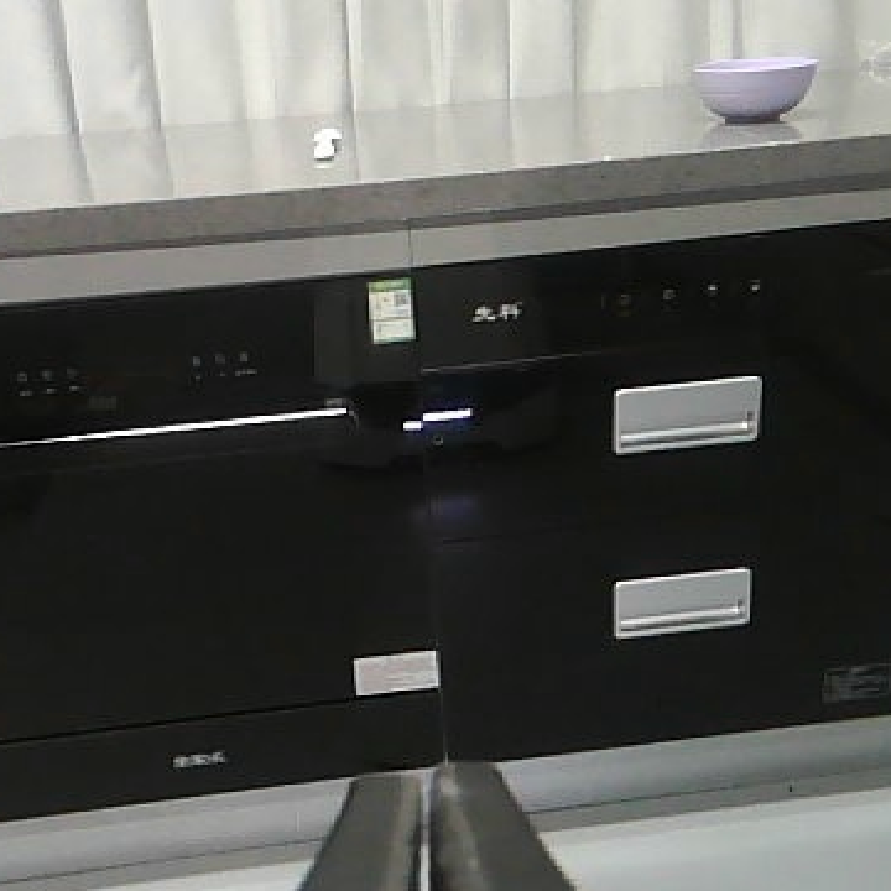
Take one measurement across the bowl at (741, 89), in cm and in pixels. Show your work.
True size ~ 11.2 cm
Edges: (696, 89), (805, 89)
Apparent size = 805 - 696 = 109 px
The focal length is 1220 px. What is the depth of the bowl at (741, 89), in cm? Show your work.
Depth = focal length * true size / apparent size = 1220 * 11.2 / 109 = 125.4 cm
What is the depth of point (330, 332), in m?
1.245
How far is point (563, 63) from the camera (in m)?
1.741
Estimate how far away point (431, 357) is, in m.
1.268
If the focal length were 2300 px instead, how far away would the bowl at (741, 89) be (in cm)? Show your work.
Depth = focal length * true size / apparent size = 2300 * 11.2 / 109 = 236.3 cm
